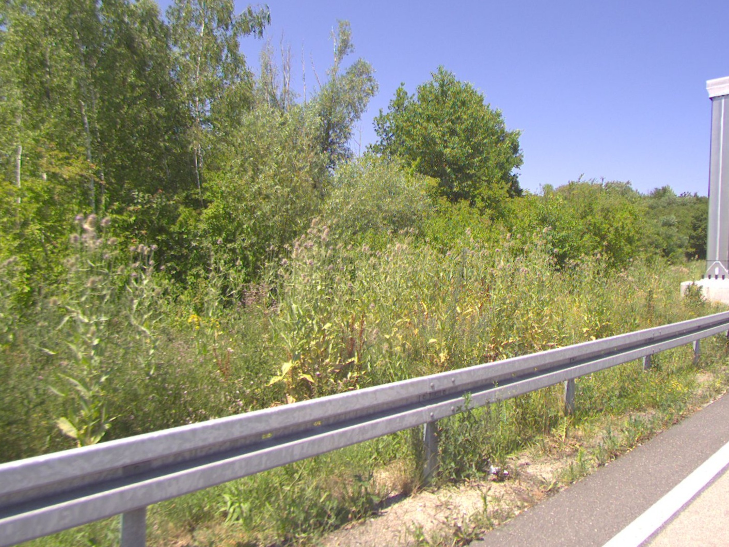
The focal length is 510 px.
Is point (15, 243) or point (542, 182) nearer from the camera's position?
point (15, 243)

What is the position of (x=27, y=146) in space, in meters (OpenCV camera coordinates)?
(-6.30, -2.28, 9.60)

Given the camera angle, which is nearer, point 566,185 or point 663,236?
point 566,185

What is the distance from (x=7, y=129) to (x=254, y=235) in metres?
5.16

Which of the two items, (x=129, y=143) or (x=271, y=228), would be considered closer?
(x=271, y=228)

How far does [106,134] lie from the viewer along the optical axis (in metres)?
12.4

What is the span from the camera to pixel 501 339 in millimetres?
7233

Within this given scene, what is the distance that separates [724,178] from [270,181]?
53.1 ft

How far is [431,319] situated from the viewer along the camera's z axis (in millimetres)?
7429

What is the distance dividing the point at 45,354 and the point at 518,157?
3157 cm

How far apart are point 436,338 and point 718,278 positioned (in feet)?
50.6

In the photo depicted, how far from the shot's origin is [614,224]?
22.9 metres

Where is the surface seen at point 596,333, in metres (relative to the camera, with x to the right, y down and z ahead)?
(4.01, 1.01, 8.87)

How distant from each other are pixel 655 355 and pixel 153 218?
9666 millimetres

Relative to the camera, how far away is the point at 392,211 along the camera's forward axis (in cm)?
1575

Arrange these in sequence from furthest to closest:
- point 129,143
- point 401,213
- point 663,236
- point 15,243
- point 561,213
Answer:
point 663,236 > point 561,213 > point 401,213 > point 129,143 > point 15,243

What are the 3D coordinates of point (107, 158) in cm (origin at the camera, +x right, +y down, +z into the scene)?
(-613, -265, 1224)

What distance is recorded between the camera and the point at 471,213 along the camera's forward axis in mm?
19540

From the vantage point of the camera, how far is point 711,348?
824 centimetres

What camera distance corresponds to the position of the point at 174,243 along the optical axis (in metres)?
11.1

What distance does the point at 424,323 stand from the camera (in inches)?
298

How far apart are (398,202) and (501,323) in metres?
8.96

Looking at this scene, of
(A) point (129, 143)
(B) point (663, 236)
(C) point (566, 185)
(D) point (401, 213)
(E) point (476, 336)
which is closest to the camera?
(E) point (476, 336)
